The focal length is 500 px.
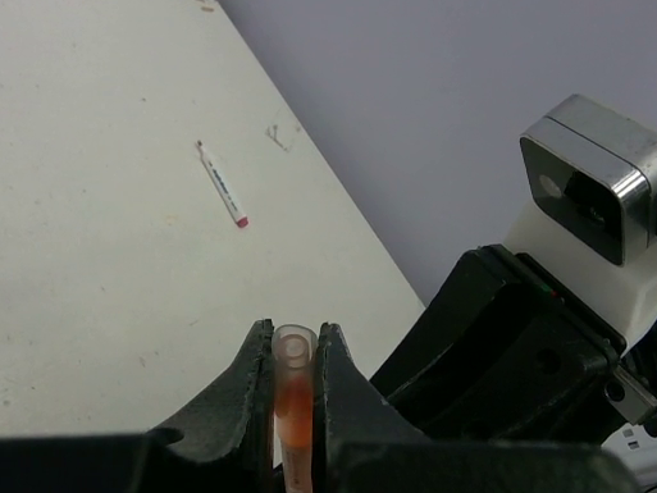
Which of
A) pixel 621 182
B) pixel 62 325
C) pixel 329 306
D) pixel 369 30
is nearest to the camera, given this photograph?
pixel 621 182

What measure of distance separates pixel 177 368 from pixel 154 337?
3.1 cm

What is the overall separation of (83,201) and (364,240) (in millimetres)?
413

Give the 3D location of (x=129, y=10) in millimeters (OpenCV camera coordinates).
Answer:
(-243, -289, 610)

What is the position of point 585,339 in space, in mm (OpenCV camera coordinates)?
(81, 29, 155)

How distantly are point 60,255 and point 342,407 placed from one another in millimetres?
365

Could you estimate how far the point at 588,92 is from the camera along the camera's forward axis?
650 millimetres

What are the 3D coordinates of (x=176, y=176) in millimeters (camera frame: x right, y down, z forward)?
(-158, -73, 520)

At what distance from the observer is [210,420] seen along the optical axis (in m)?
0.079

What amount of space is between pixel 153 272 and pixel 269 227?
0.597 ft

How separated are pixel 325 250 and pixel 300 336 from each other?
20.76 inches

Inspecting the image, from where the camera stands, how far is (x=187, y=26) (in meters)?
0.689

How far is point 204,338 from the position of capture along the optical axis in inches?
17.40

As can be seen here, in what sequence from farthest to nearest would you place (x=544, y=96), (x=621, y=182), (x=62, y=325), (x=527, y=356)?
(x=544, y=96), (x=62, y=325), (x=527, y=356), (x=621, y=182)

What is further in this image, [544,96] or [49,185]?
[544,96]

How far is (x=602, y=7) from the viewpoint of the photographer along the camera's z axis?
0.618m

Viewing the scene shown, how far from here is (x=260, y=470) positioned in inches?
3.50

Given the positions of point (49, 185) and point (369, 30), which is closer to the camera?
point (49, 185)

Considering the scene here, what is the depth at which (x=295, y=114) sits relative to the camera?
0.846 meters

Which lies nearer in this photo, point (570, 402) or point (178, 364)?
point (570, 402)

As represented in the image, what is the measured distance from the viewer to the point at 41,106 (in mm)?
442

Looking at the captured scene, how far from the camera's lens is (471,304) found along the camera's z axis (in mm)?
177

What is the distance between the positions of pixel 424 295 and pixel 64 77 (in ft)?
1.922
